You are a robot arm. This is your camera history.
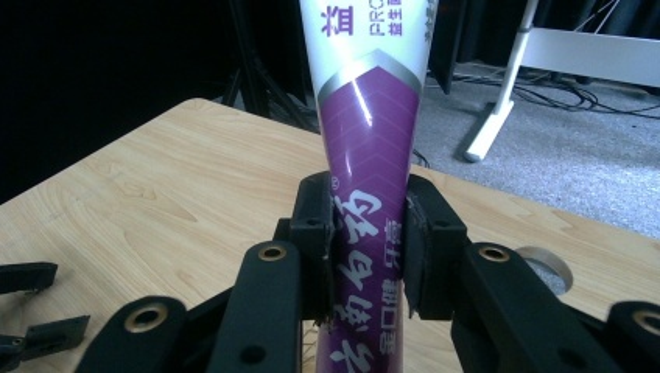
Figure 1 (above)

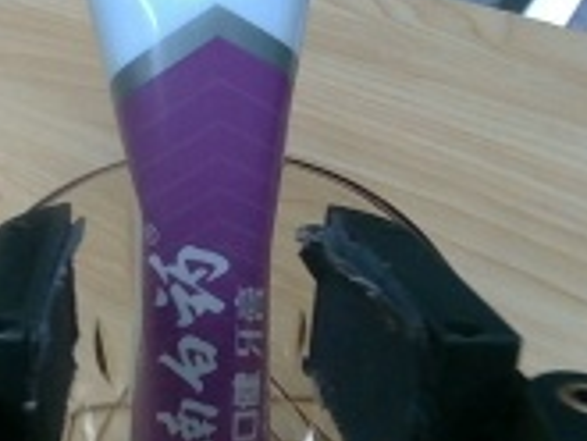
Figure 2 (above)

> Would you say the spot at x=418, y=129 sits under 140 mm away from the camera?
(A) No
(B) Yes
(A)
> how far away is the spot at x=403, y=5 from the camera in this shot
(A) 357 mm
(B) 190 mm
(A)
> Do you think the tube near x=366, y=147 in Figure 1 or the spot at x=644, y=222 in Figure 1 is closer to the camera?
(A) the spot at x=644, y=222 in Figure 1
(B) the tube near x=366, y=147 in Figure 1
(B)
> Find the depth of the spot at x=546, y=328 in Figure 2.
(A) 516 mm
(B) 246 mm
(B)
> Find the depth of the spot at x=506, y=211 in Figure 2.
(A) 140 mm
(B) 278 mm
(B)
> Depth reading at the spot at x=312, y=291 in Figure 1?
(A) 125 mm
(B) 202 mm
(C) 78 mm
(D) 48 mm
(C)
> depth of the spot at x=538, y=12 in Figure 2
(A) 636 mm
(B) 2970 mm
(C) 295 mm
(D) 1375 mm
(D)
